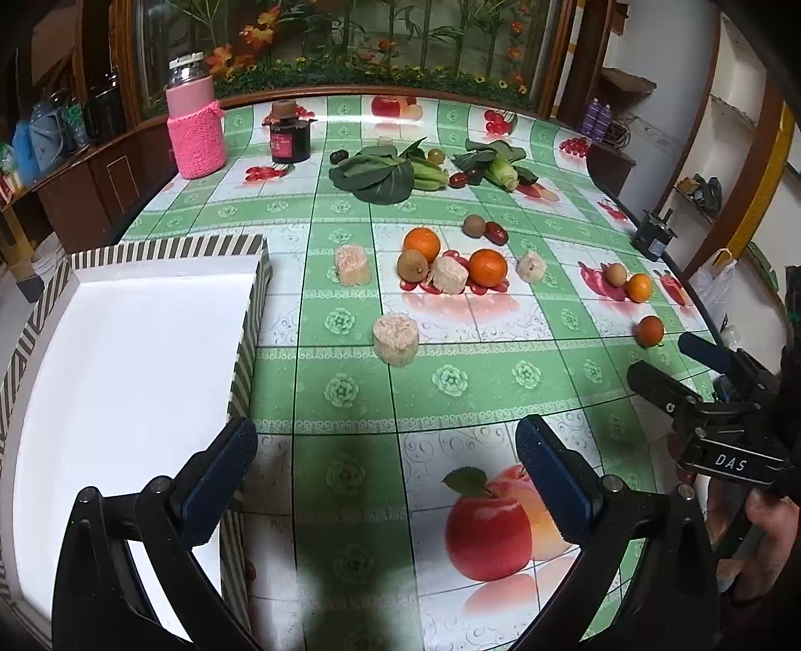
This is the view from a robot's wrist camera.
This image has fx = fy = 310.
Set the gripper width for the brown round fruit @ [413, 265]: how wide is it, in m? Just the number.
0.024

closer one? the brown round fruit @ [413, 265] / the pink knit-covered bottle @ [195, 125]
brown round fruit

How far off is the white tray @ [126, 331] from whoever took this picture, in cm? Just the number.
18.3

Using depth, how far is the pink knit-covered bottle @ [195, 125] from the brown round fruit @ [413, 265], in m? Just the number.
0.348

